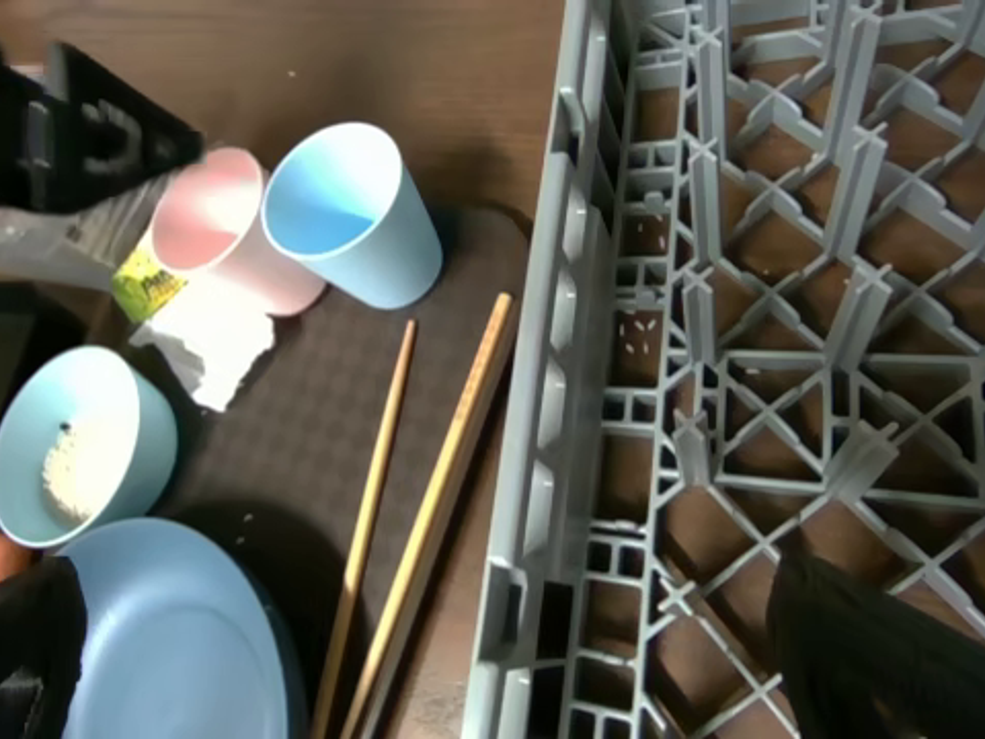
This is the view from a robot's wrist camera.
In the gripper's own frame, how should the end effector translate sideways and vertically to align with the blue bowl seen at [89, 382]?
The in-plane displacement from the gripper axis to the blue bowl seen at [89, 382] amounts to 22.1 cm left and 11.5 cm down.
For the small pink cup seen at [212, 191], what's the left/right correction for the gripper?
The TCP must translate sideways to align with the small pink cup seen at [212, 191], by 12.6 cm left.
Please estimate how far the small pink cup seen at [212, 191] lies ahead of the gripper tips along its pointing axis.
The remaining forward travel before the fingers are even with the small pink cup seen at [212, 191] is 31.3 cm.
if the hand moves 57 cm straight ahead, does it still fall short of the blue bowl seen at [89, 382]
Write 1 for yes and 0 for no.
0
